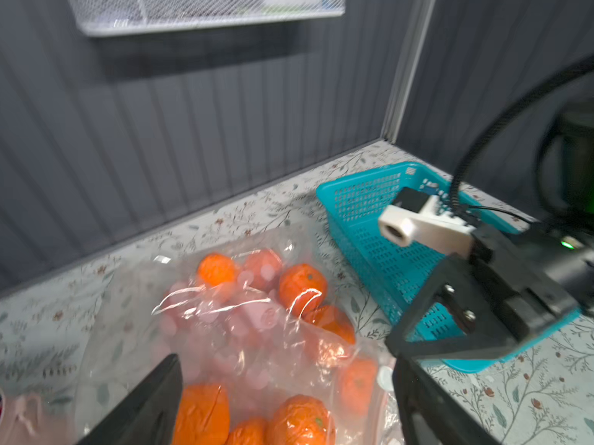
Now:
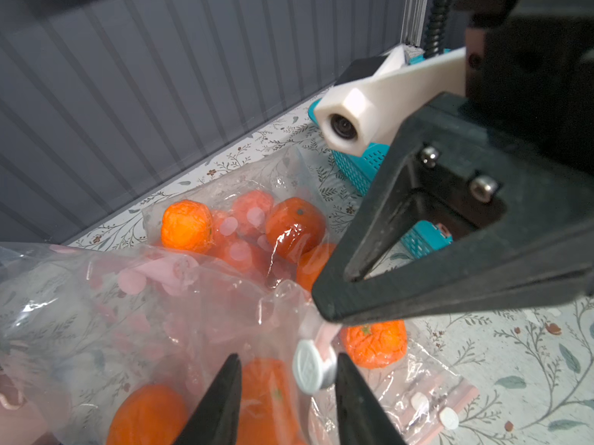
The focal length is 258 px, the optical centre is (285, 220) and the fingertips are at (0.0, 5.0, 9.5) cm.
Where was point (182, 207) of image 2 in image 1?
[215, 259]
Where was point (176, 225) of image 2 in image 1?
[211, 274]
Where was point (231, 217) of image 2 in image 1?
[248, 270]
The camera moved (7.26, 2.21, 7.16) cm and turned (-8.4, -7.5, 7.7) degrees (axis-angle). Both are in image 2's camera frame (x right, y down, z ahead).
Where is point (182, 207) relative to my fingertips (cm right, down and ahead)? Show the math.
Same point in image 1: (215, 259)
Lens distortion: small
With the camera's turn undone = (215, 259) rotated by (8.4, 7.5, -7.7) degrees = (254, 227)
Parallax in x = 254 - 182 = 72 px
Pixels from centre = 254 - 285 = -31 px
Depth = (focal length · move right - pixels from centre · move ahead) / parallax = (258 · 7.26 - (-31) · 7.16) / 72 = (1873.08 - (-221.96)) / 72 = 2095.04 / 72 = 29.1 cm
Right of the camera ≈ -11.6 cm
Down from the camera ≈ -1.3 cm
Offset = (right, down, depth) - fingertips = (-11.6, -1.3, 29.1) - (0.0, 5.0, 9.5) = (-11.6, -6.3, 19.6) cm
Between the fingers? no
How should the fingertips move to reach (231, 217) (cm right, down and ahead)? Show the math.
Same point in image 1: (248, 270)
Lens distortion: small
With the camera's turn undone = (248, 270) rotated by (8.4, 7.5, -7.7) degrees = (287, 233)
Parallax in x = 287 - 231 = 56 px
Pixels from centre = 287 - 285 = 2 px
Depth = (focal length · move right - pixels from centre · move ahead) / parallax = (258 · 7.26 - 2 · 7.16) / 56 = (1873.08 - 14.32) / 56 = 1858.76 / 56 = 33.2 cm
Right of the camera = (x - centre x) · depth / focal length = (231 - 285) · 33.2 / 258 = -6.9 cm
Down from the camera = (y - centre y) · depth / focal length = (217 - 220) · 33.2 / 258 = -0.4 cm
Offset = (right, down, depth) - fingertips = (-6.9, -0.4, 33.2) - (0.0, 5.0, 9.5) = (-6.9, -5.4, 23.7) cm
Between the fingers? no
